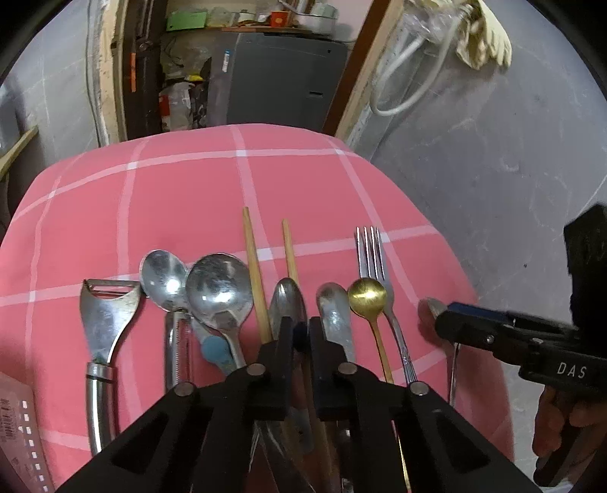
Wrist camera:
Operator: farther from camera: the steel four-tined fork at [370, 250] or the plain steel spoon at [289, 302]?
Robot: The steel four-tined fork
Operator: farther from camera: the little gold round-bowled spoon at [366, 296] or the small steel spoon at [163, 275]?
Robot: The little gold round-bowled spoon
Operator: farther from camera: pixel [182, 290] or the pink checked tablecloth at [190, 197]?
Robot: The pink checked tablecloth at [190, 197]
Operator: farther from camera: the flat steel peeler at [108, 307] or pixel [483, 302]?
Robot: Pixel [483, 302]
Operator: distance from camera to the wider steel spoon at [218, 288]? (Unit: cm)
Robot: 12.8 cm
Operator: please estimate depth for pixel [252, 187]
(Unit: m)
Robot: 0.178 m
